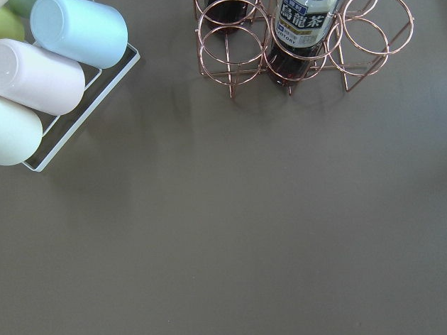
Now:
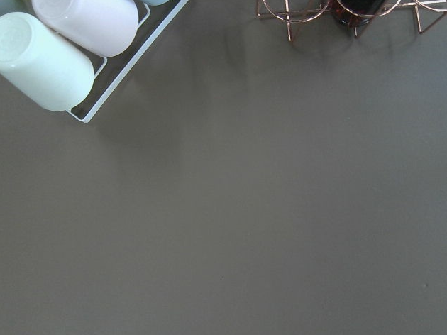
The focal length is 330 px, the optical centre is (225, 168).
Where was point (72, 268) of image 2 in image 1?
[20, 314]
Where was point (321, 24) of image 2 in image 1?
[259, 82]
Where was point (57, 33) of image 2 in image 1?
[4, 98]
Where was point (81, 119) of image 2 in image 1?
[34, 169]
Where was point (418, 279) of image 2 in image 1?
[351, 318]
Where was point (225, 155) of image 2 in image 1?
[171, 201]
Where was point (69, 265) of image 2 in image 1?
[17, 311]
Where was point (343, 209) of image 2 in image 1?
[280, 252]
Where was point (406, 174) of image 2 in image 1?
[338, 218]
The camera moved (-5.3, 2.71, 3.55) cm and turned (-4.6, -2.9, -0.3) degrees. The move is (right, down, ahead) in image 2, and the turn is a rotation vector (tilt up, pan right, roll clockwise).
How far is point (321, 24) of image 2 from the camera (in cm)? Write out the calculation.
Same point in image 1: (259, 82)
Lens distortion: small
Corrected for the turn = (259, 82) rotated by (4.6, 2.9, 0.3) degrees = (278, 53)
Shift in x = 278 - 321 = -43 px
Pixels from centre = 278 - 225 = 53 px
Depth = (focal length × move right - pixels from centre × move ahead) / shift = (330 × (-5.3) - 53 × 3.55) / (-43) = (-1749 - 188.15) / (-43) = -1937.15 / (-43) = 45.1 cm
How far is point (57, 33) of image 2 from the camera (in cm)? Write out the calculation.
Same point in image 1: (4, 98)
Lens distortion: small
Corrected for the turn = (4, 98) rotated by (4.6, 2.9, 0.3) degrees = (24, 71)
Shift in y = 71 - 33 = 38 px
Pixels from centre = 71 - 168 = -97 px
Depth = (focal length × move down - pixels from centre × move ahead) / shift = (330 × 2.71 - (-97) × 3.55) / 38 = (894.3 - (-344.35)) / 38 = 1238.65 / 38 = 32.6 cm
